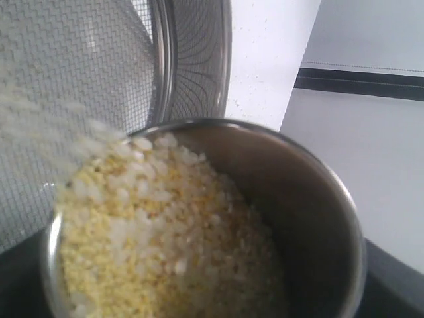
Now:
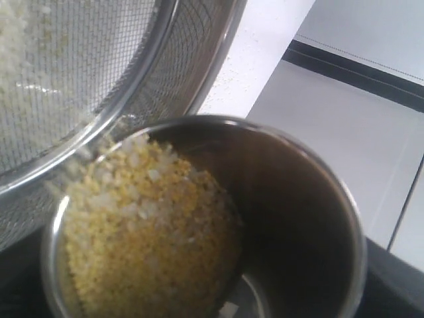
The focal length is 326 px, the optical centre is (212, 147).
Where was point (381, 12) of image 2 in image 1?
[382, 19]
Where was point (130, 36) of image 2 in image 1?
[137, 116]
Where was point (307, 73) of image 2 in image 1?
[325, 94]
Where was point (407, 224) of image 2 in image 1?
out of view
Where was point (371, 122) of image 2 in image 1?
[407, 126]
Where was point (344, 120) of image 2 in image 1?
[377, 131]
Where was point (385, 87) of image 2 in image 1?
[410, 88]
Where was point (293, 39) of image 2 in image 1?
[301, 67]
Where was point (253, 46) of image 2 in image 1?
[259, 87]
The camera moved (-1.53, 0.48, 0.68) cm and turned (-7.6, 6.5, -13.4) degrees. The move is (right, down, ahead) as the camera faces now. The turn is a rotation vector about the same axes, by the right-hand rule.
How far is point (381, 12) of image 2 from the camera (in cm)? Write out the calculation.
Match in image 1: (382, 19)
Lens distortion: small
Corrected for the turn = (382, 19) rotated by (7.6, -6.5, 13.4) degrees = (375, 15)
Disparity in x = 375 - 381 = -6 px, too small to triangulate
Depth by eye ~ 89.8 cm
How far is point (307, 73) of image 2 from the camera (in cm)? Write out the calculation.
Match in image 1: (325, 94)
Lens distortion: small
Corrected for the turn = (325, 94) rotated by (7.6, -6.5, 13.4) degrees = (302, 75)
Disparity in x = 302 - 307 = -5 px, too small to triangulate
Depth by eye ~ 98.5 cm
